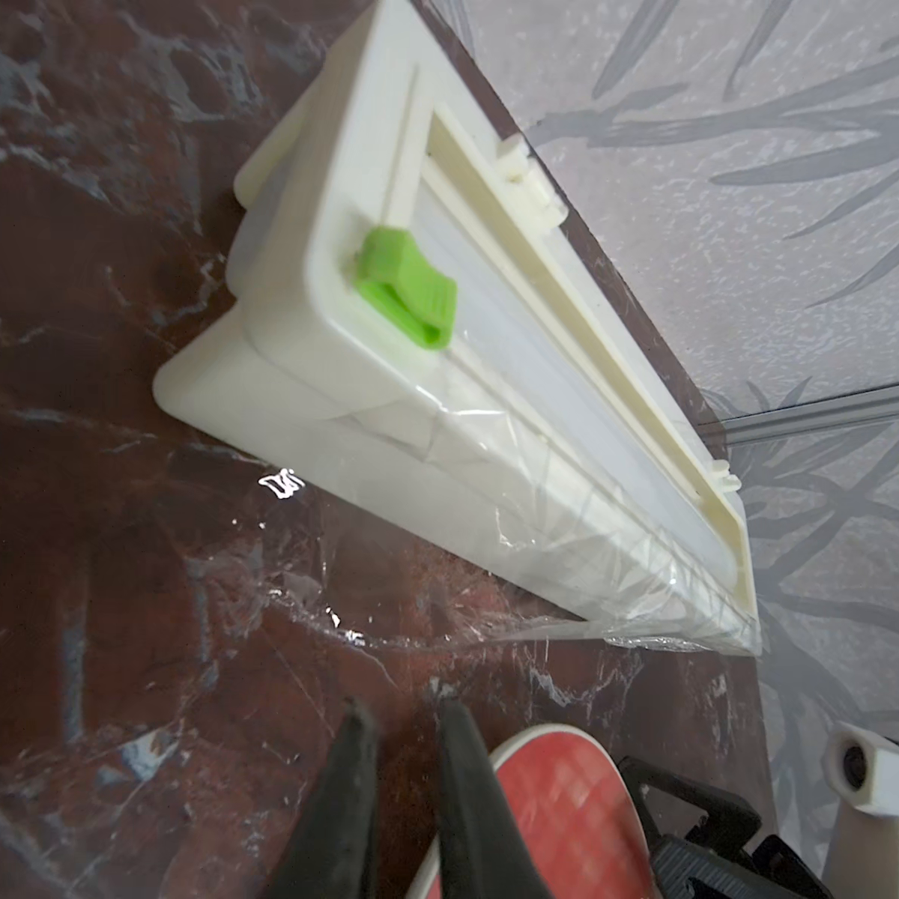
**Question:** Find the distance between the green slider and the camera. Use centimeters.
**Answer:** About 8.7 centimetres.

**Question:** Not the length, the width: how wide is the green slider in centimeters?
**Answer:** About 1.2 centimetres.

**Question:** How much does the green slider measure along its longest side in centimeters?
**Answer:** About 2.1 centimetres.

